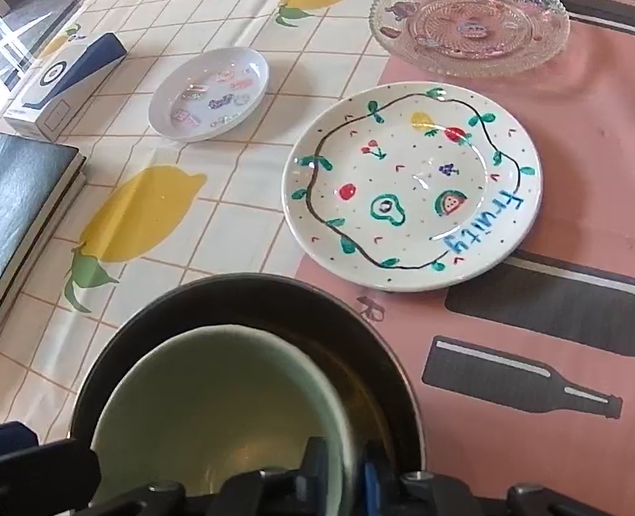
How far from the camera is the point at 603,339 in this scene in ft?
0.706

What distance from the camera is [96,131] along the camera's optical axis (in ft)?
1.291

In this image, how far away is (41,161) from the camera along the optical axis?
0.356 meters

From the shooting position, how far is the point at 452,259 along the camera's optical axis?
24.5cm

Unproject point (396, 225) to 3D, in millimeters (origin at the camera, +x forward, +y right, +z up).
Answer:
(267, 42, 18)

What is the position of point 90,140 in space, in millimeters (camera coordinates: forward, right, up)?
(389, -192, 105)

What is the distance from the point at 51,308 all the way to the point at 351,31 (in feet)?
0.986

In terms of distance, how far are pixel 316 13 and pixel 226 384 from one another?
34.3 centimetres

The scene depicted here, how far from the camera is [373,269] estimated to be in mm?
253

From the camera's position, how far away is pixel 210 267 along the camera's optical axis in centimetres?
29.4

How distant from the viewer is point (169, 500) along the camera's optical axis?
0.257 ft

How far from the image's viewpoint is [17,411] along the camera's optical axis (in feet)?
0.924

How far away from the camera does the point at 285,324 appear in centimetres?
15.2

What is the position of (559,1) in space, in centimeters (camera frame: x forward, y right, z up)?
(33.4, 18.8, 21.6)

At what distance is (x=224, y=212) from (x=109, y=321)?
0.326ft

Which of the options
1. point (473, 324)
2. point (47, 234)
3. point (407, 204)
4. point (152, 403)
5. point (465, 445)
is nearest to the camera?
point (152, 403)

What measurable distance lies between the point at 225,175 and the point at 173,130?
2.74 inches

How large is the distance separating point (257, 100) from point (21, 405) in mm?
260

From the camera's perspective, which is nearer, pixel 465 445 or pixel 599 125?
pixel 465 445

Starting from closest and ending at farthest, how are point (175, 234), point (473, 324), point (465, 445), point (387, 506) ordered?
point (387, 506)
point (465, 445)
point (473, 324)
point (175, 234)

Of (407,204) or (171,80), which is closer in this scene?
(407,204)

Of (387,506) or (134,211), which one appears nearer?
(387,506)

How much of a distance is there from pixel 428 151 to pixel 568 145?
0.284ft
